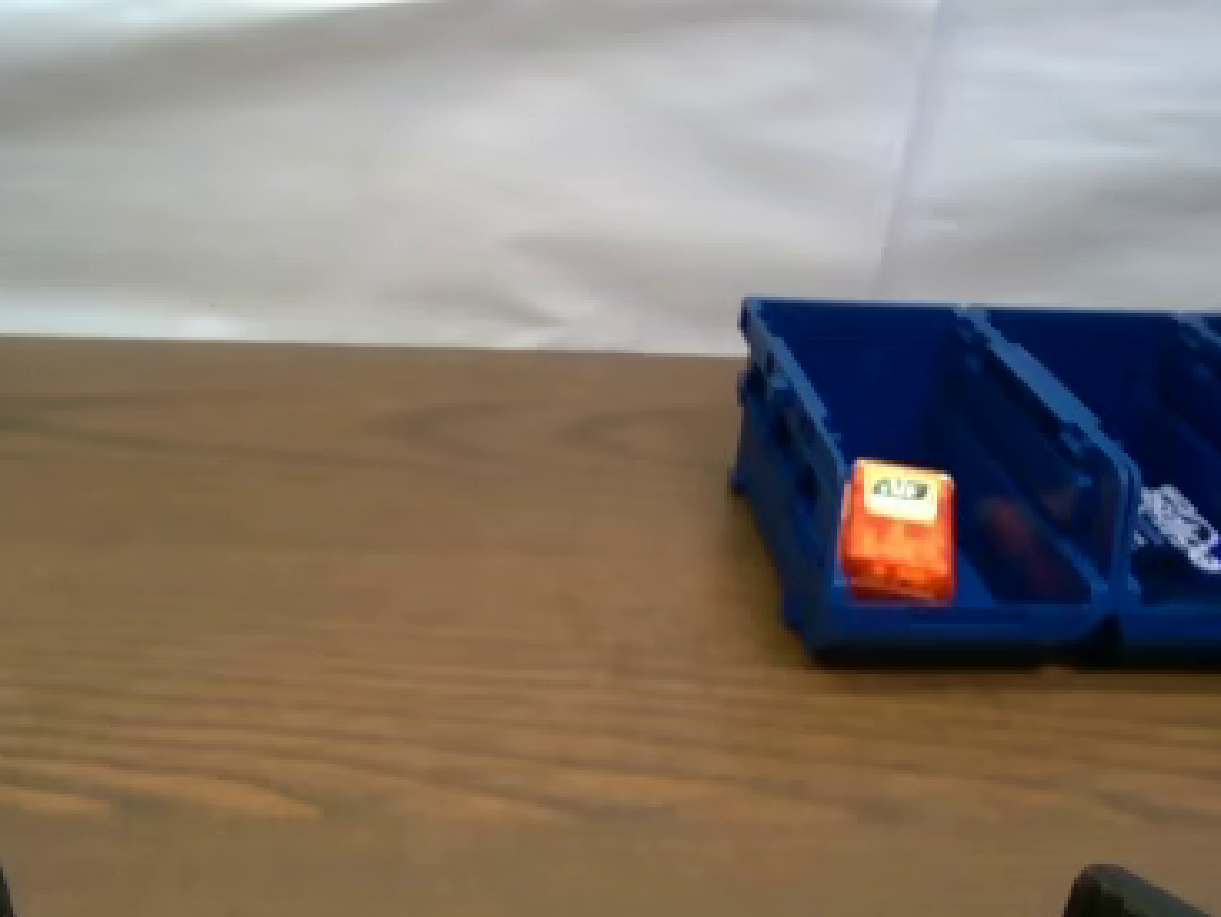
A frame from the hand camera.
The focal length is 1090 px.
Operator: What distance separates the orange candy from the camera?
(1) 9 inches (2) 16 inches
Robot: 2
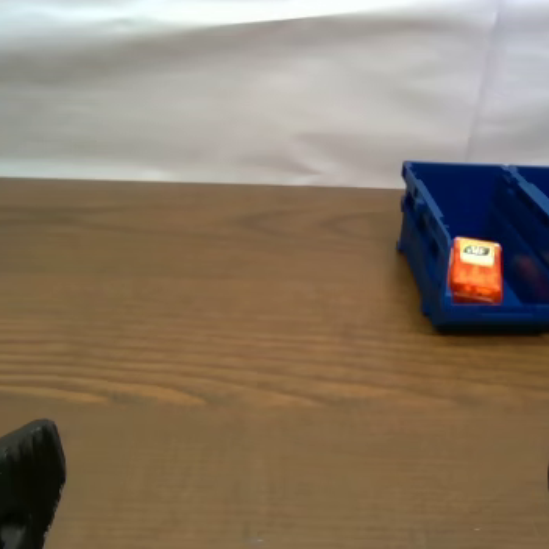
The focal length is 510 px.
Operator: What distance separates the orange candy from the camera?
(1) 4 inches (2) 8 inches (3) 16 inches
Robot: 3
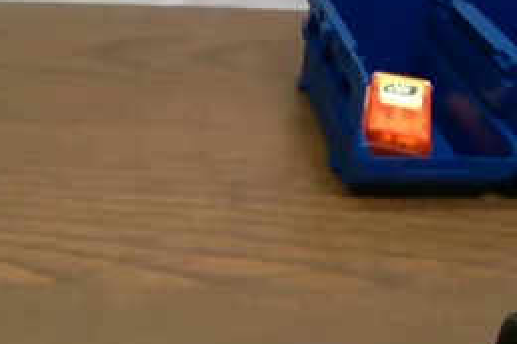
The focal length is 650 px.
Operator: What distance separates the orange candy from the camera?
(1) 15 inches (2) 23 inches (3) 10 inches (4) 35 inches
Robot: 1
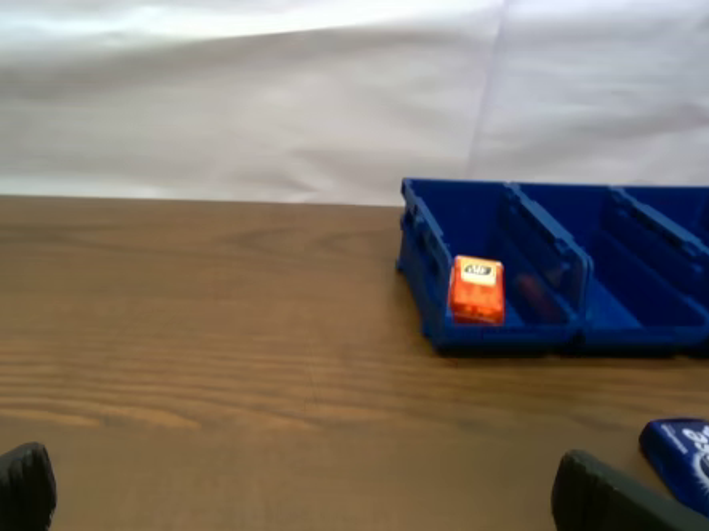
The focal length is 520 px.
Operator: What distance separates the orange candy from the camera?
(1) 26 inches (2) 42 inches (3) 16 inches
Robot: 3
